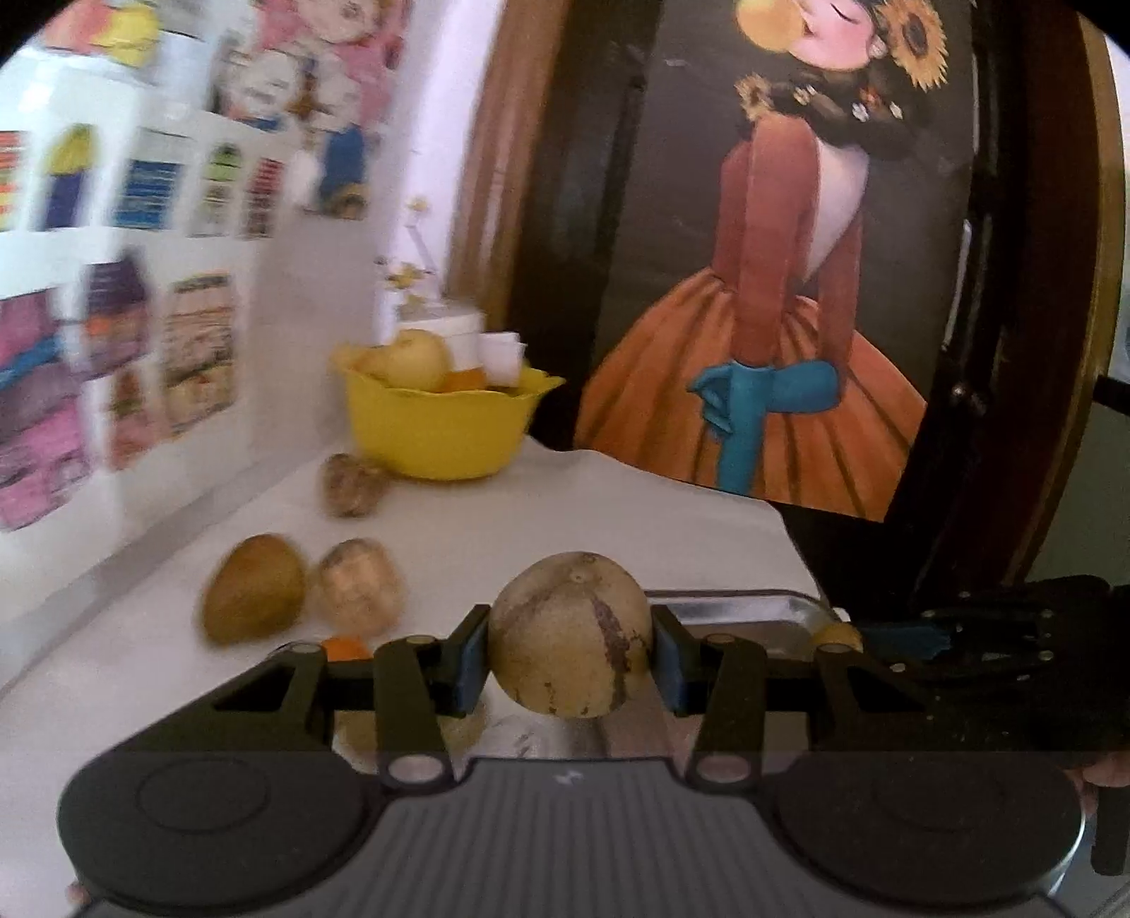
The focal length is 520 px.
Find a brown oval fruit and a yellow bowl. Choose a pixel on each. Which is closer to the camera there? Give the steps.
Brown oval fruit: pixel (571, 623), depth ≈ 12.4 cm
Yellow bowl: pixel (421, 435), depth ≈ 41.9 cm
Depths: 12.4 < 41.9
Answer: brown oval fruit
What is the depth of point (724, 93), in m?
0.605
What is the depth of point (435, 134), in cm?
48.8
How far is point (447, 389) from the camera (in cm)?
42.0
